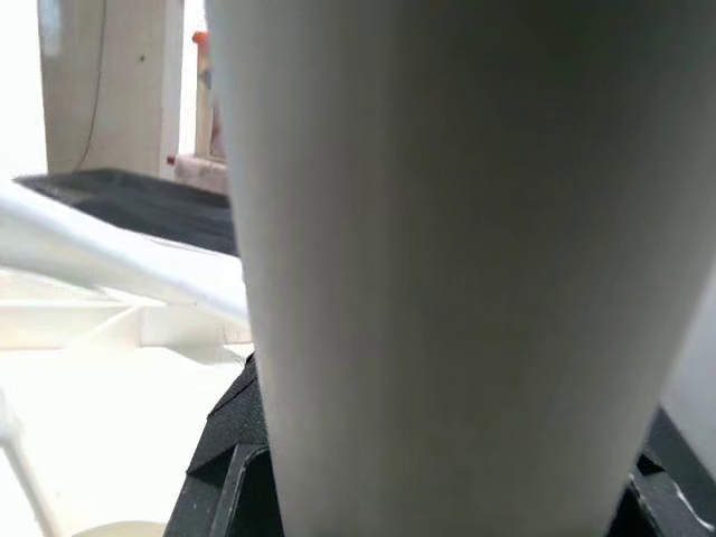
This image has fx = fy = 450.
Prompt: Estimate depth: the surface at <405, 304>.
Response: 4.7 cm.

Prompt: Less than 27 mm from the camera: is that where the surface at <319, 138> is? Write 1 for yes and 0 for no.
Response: 0

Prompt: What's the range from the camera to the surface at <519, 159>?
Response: Close to 3.9 cm.

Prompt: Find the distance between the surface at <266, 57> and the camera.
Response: 4.2 cm from the camera.

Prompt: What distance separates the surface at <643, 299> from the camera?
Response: Roughly 4.7 cm.

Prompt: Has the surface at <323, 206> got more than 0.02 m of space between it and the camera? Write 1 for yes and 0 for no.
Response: 1

